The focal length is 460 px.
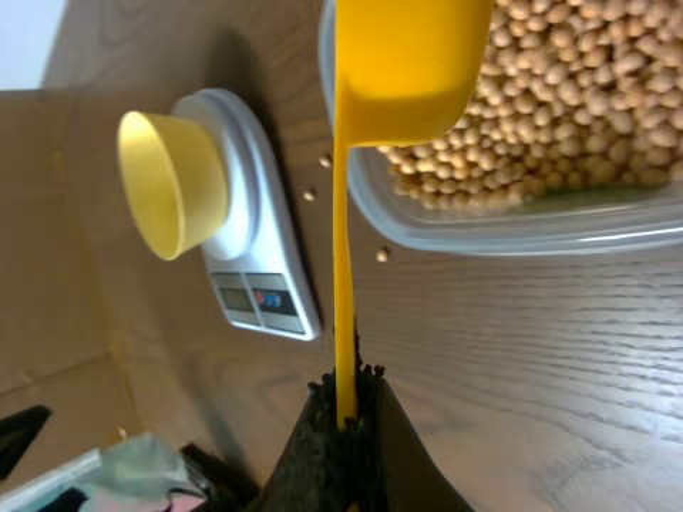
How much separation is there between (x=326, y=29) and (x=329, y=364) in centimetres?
27.7

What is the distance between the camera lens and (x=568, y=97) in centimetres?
15.7

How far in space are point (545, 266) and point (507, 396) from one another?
0.273ft

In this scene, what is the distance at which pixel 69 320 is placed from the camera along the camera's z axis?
101.2 centimetres

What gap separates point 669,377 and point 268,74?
0.310m

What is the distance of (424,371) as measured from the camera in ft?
1.003

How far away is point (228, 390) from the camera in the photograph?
1.929 ft

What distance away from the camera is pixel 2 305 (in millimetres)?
939

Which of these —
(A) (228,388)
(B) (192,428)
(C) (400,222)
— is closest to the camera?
(C) (400,222)

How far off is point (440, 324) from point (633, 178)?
0.525 ft

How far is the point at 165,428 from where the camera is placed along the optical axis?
0.920 m

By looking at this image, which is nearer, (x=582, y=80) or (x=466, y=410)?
(x=582, y=80)

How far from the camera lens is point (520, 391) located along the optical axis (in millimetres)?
253

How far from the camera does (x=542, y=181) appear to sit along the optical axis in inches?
6.66

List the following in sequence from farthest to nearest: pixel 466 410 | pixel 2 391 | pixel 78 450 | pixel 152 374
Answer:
pixel 78 450
pixel 2 391
pixel 152 374
pixel 466 410

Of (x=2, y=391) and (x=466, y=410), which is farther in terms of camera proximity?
(x=2, y=391)

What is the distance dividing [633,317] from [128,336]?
3.109ft

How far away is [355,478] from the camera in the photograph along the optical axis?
0.062m

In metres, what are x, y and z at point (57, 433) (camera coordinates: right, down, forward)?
(-0.622, 0.389, 1.000)

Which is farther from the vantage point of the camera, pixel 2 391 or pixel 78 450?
pixel 78 450

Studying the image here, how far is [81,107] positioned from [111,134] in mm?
139

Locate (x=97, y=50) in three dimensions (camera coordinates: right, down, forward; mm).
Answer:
(-337, -284, 628)

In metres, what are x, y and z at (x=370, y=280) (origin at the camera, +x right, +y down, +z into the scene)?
(0.020, 0.017, 0.322)
